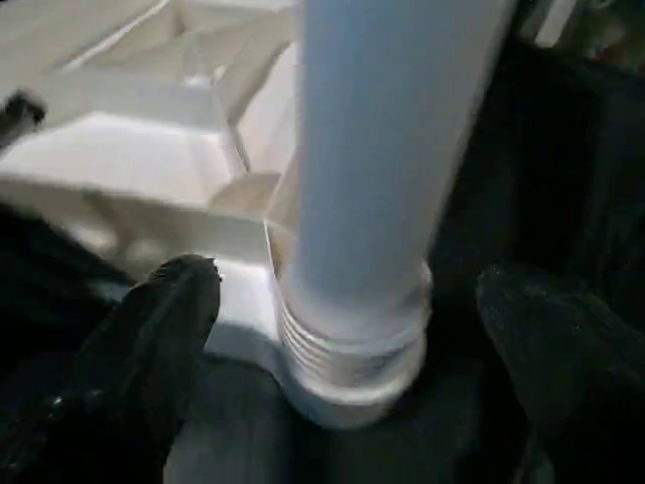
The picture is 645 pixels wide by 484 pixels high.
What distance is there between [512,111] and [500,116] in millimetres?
15

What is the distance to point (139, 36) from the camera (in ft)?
1.019

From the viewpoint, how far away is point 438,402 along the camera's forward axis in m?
0.141

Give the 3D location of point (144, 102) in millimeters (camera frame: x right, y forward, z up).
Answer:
(-106, 242, 86)

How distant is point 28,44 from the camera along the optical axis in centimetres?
26.9

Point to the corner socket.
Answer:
(343,373)

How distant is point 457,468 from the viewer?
0.416 ft

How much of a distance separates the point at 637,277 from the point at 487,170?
97 millimetres

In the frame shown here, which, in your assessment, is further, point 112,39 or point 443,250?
point 112,39

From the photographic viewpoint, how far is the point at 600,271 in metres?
0.194

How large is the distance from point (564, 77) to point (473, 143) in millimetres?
177

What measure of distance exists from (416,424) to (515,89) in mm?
311

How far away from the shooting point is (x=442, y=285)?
0.179 meters

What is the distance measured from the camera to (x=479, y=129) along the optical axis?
0.937 feet

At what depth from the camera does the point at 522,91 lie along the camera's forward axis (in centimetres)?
33.8

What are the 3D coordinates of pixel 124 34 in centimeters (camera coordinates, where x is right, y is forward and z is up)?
(-15.0, 30.8, 16.2)
